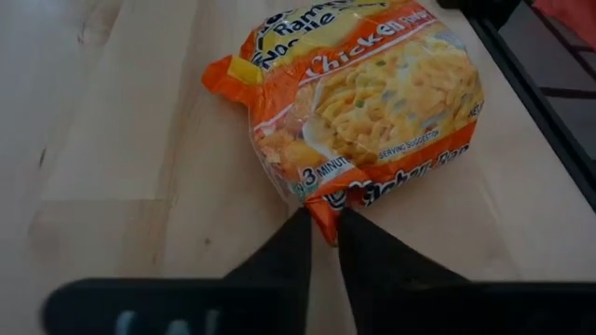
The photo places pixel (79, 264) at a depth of 112 millimeters.
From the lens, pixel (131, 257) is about 117 millimeters away.
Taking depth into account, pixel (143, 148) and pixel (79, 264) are 57 millimeters apart.
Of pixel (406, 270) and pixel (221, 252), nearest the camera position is pixel (406, 270).
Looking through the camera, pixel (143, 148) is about 145 millimeters away.
